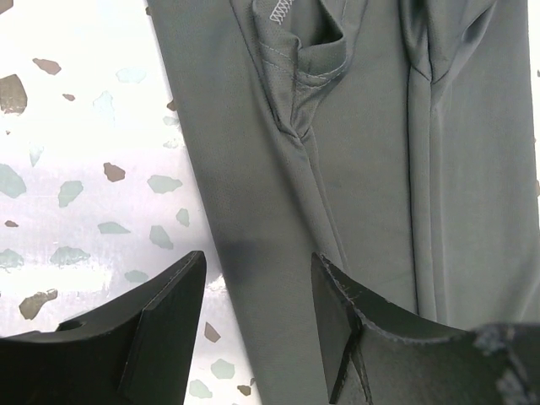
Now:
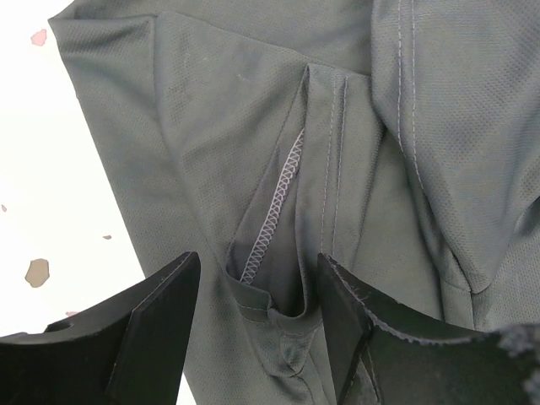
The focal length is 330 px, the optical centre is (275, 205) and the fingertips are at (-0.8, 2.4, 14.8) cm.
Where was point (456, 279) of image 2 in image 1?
[424, 66]
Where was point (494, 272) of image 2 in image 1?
[451, 61]
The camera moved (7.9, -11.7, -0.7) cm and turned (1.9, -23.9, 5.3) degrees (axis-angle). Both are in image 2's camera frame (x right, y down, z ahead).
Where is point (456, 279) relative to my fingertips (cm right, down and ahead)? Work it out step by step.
Same point in image 1: (424, 66)
Lens distortion: small
Without the rotation = (424, 66) rotated by (-1.9, 23.9, -5.3) degrees = (618, 8)
Disparity in y = 8 - 279 = -271 px
Pixels from centre = 8 - 205 = -197 px
Depth = (focal length · move down - pixels from centre · move ahead) / disparity = (330 · (-11.7) - (-197) · (-0.7)) / (-271) = (-3861 - 137.9) / (-271) = -3998.9 / (-271) = 14.8 cm
Right of the camera = (x - centre x) · depth / focal length = (456 - 275) · 14.8 / 330 = 8.1 cm
Down from the camera = (y - centre y) · depth / focal length = (279 - 205) · 14.8 / 330 = 3.3 cm
Offset = (right, down, depth) - fingertips = (8.1, 3.3, 14.8) - (-0.8, 2.4, 14.8) = (8.9, 0.9, 0.0) cm
Would closing now pinch that exact spot? no
